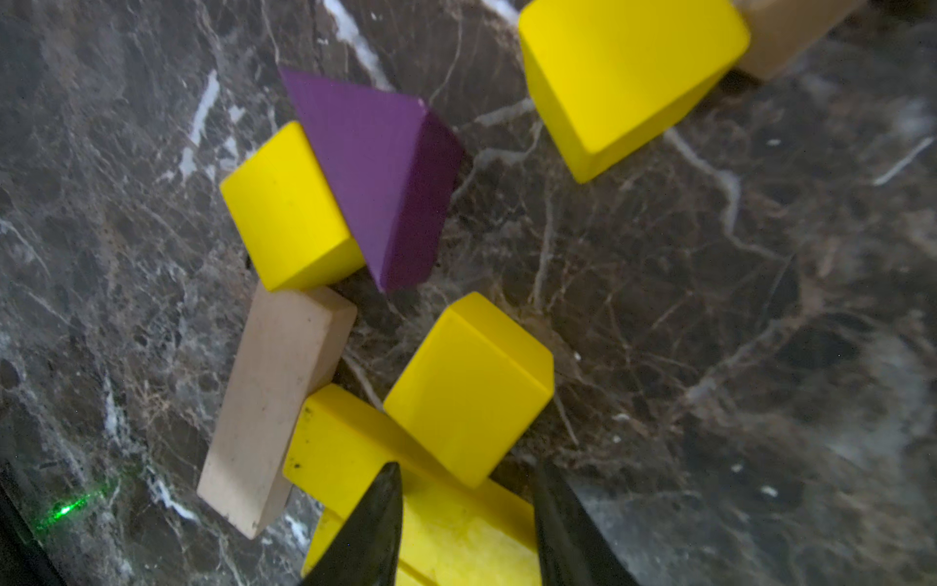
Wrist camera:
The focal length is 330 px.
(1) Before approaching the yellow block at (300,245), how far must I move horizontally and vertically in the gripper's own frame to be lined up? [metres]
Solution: The sideways and vertical offset from the gripper's axis to the yellow block at (300,245) is 0.042 m to the left and 0.060 m up.
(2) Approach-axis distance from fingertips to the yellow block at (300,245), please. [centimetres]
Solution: The forward offset of the yellow block at (300,245) from the gripper's fingertips along the gripper's axis is 1.6 cm.
